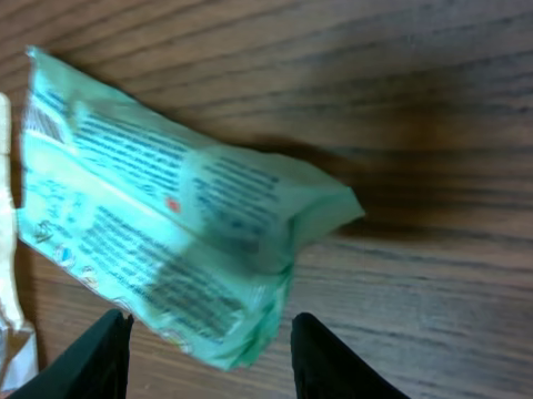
Q: pointing at the teal packet: required horizontal and vertical move
1. left 14 mm, down 23 mm
2. left 14 mm, up 23 mm
A: 2. left 14 mm, up 23 mm
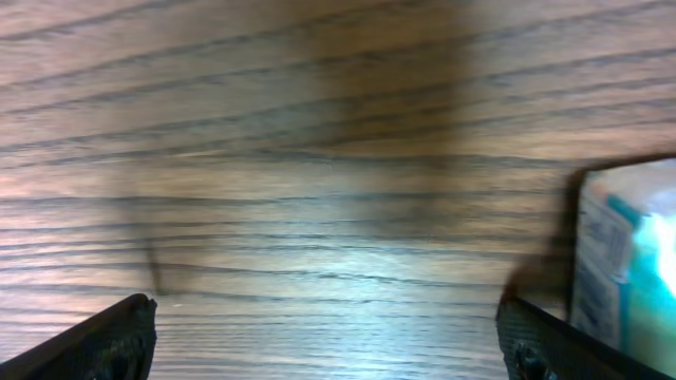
Q: pointing at the teal packet: required horizontal and vertical move
1. right 60 mm, up 19 mm
2. left 60 mm, up 19 mm
A: 1. right 60 mm, up 19 mm
